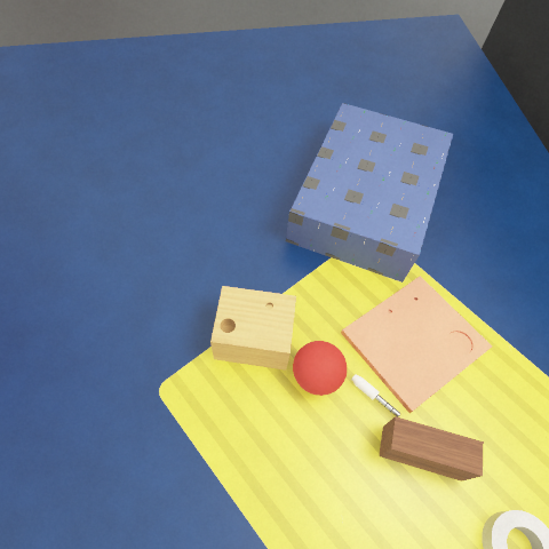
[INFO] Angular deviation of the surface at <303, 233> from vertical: 0 deg
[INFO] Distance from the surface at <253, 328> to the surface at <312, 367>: 2.9 inches
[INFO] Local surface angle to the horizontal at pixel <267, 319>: 0 deg
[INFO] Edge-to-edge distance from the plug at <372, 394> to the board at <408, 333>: 0.4 inches
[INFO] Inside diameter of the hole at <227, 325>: 0.6 inches
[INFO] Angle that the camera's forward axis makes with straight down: 31 deg
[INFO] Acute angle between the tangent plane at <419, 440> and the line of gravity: 90 deg
